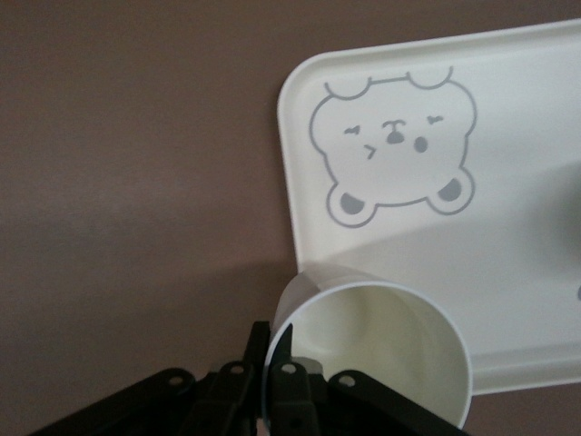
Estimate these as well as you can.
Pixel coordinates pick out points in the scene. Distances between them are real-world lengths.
The Euclidean distance from point (x=531, y=396) to point (x=277, y=303) measures 0.185 m.
The Euclidean distance from point (x=494, y=132) to point (x=190, y=115) measures 0.189 m.
The Euclidean distance from point (x=154, y=293) to point (x=439, y=148) measures 0.204 m.
Measured from the camera, point (x=211, y=190) is 0.223 m away.
Point (x=190, y=115) has a depth from the camera of 0.218 m.
The range from the camera to point (x=439, y=148) is 0.218 m.
The camera sees point (x=531, y=396) at a depth of 0.238 m.
